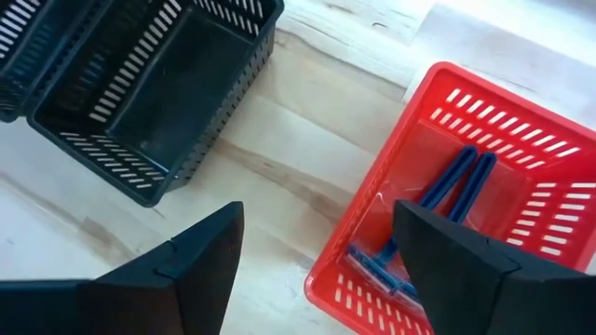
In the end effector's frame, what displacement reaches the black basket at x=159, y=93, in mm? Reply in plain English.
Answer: Getting the fingertips onto the black basket at x=159, y=93 requires moving 123 mm left, 25 mm up and 157 mm forward.
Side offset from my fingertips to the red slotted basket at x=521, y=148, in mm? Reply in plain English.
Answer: The side offset from the fingertips to the red slotted basket at x=521, y=148 works out to 130 mm right.
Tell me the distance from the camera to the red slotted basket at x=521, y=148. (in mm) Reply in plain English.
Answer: From the lens, the red slotted basket at x=521, y=148 is about 189 mm away.
